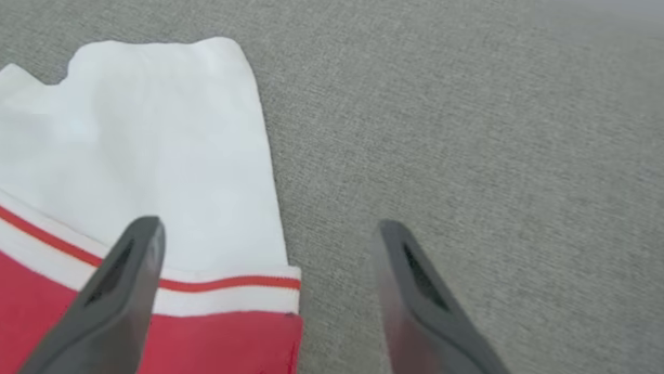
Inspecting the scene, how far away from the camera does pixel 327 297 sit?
0.194 m

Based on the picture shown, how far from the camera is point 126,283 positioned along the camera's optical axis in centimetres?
8.5

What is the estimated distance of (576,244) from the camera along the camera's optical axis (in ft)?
0.707

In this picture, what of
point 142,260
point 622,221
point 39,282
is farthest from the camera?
point 622,221

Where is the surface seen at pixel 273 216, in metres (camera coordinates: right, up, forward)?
(-0.022, -0.011, 0.199)

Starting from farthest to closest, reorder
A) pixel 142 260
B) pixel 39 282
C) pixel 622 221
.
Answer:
1. pixel 622 221
2. pixel 39 282
3. pixel 142 260

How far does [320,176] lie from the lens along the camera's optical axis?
21.3cm

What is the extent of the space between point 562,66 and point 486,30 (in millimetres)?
38

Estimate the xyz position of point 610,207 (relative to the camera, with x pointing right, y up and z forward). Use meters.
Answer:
(0.110, -0.008, 0.224)

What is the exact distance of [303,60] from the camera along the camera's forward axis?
0.781ft

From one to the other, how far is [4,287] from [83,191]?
4.3 cm

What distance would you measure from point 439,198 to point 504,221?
26 millimetres

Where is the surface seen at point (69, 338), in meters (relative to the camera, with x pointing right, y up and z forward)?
(-0.038, -0.022, 0.074)

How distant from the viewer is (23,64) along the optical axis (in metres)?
0.224

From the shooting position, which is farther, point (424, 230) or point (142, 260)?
point (424, 230)

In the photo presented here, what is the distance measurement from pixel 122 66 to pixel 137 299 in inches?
6.46

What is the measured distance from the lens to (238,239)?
0.634 ft

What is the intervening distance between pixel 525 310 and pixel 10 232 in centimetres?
18.7

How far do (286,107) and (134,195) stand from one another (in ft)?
0.237

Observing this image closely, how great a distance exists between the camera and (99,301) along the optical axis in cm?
8.1

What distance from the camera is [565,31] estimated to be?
10.69 inches

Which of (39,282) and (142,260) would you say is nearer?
(142,260)
